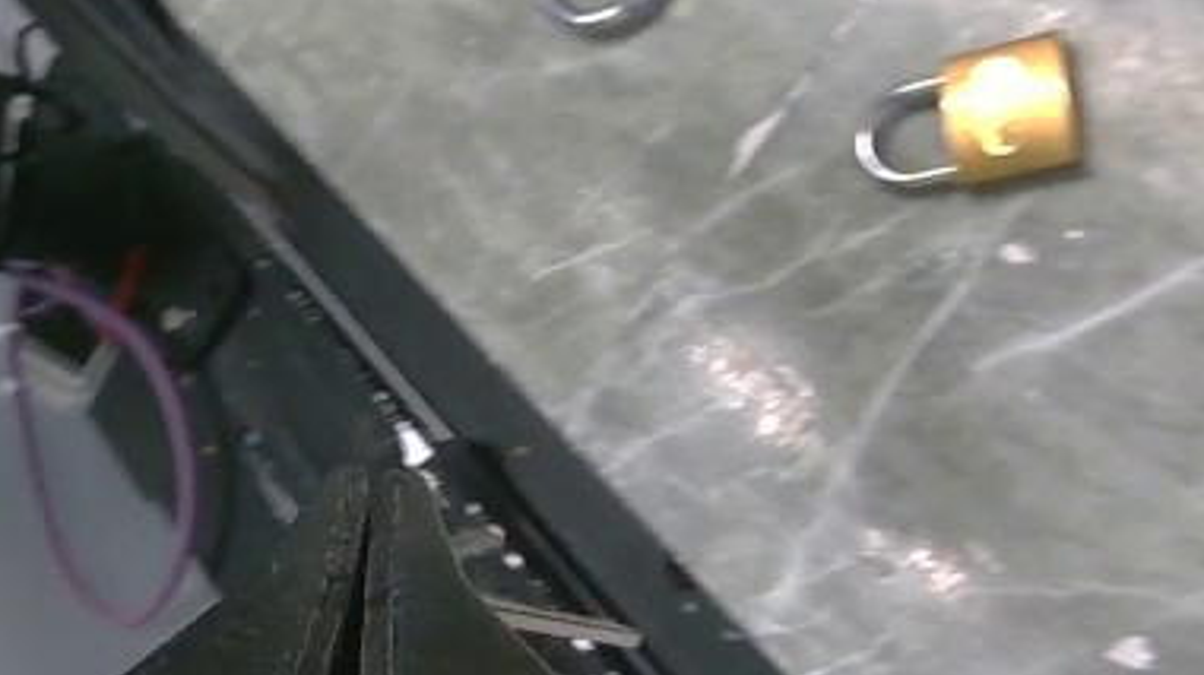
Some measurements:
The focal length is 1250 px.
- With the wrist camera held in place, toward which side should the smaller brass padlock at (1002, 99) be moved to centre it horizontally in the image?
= left
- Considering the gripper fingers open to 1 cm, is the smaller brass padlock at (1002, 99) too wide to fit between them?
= Yes
